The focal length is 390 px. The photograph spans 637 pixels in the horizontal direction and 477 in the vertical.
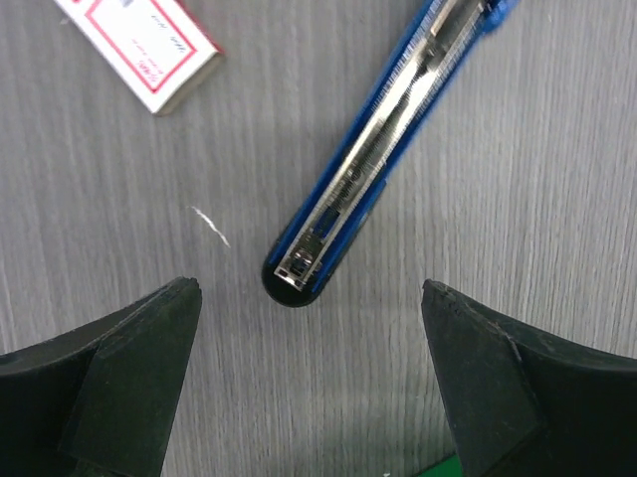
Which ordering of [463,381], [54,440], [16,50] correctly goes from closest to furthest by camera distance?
[54,440] < [463,381] < [16,50]

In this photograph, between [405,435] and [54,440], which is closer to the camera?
[54,440]

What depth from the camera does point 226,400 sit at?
0.673ft

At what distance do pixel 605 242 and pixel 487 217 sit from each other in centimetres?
5.4

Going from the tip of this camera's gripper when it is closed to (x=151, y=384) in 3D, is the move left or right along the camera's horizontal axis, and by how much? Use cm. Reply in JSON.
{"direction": "left", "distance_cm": 4.2}

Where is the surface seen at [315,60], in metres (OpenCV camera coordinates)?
(-0.002, -0.078, 0.169)

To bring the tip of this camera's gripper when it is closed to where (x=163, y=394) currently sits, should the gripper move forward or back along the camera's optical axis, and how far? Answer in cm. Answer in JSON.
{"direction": "back", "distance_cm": 3.6}

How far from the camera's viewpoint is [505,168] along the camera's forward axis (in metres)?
0.17

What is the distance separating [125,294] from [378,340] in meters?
0.13

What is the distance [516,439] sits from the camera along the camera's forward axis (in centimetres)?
8.1

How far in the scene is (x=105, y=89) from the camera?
17.9 centimetres

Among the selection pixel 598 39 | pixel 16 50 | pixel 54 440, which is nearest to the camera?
pixel 54 440

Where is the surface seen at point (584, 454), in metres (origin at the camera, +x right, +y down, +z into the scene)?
(0.044, 0.036, 0.064)

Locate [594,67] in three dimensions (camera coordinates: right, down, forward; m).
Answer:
(0.114, -0.072, 0.160)

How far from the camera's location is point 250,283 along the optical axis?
191mm

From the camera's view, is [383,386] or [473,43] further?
[383,386]

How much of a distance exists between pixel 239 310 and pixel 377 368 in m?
0.07

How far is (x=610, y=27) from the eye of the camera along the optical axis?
0.515 ft

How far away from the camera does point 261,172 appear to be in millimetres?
180

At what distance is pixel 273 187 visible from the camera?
18.1 cm

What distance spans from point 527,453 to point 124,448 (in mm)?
89

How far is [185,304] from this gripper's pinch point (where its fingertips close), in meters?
0.04

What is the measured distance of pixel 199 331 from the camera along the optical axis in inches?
7.81

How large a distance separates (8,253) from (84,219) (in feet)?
0.16

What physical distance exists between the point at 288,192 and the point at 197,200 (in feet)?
0.14

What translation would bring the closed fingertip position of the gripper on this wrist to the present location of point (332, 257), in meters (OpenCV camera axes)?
(0.010, -0.010, 0.031)

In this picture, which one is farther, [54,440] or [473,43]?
[473,43]
